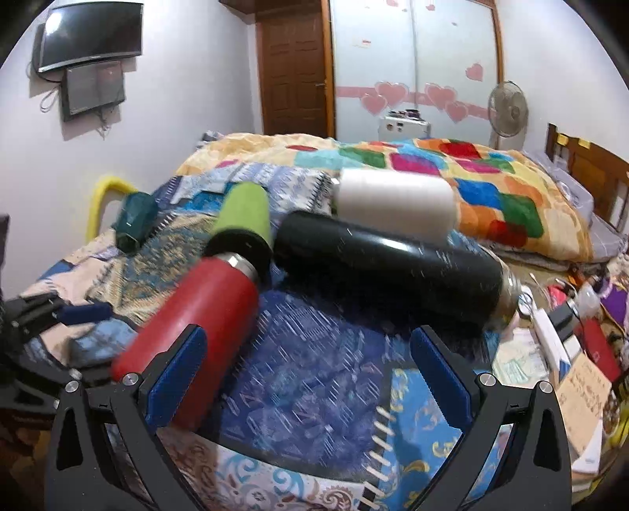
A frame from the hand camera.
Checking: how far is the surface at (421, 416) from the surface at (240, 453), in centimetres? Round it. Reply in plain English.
The surface at (240, 453) lies at a distance from the surface at (421, 416) of about 11 centimetres.
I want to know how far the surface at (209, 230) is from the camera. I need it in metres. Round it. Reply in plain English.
The estimated depth of the surface at (209, 230) from the camera is 0.34 metres.
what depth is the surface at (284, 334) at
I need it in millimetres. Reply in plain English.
In this image, the depth of the surface at (284, 334) is roughly 179 millimetres.
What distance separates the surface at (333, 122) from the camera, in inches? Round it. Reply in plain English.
The z-distance from the camera to the surface at (333, 122) is 73 inches.
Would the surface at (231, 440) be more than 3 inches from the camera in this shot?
Yes
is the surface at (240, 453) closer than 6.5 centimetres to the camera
No
